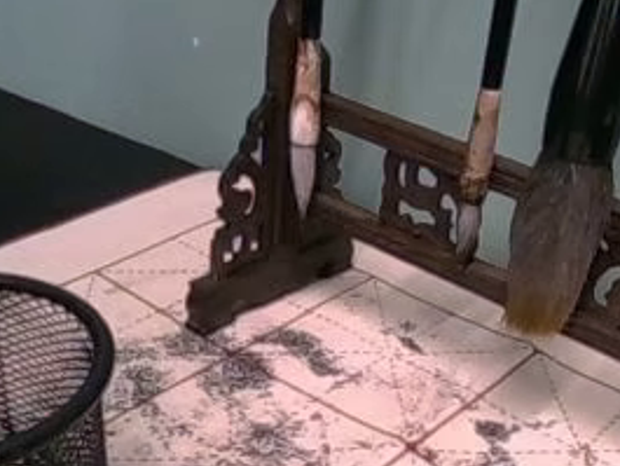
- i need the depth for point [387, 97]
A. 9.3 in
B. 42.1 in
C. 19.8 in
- C.
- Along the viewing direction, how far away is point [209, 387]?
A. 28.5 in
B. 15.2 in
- B.
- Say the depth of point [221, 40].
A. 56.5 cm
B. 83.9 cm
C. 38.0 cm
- A.
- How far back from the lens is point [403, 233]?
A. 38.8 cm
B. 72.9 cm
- A.
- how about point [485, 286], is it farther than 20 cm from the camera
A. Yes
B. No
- A.
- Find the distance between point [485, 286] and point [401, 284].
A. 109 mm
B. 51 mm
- A.
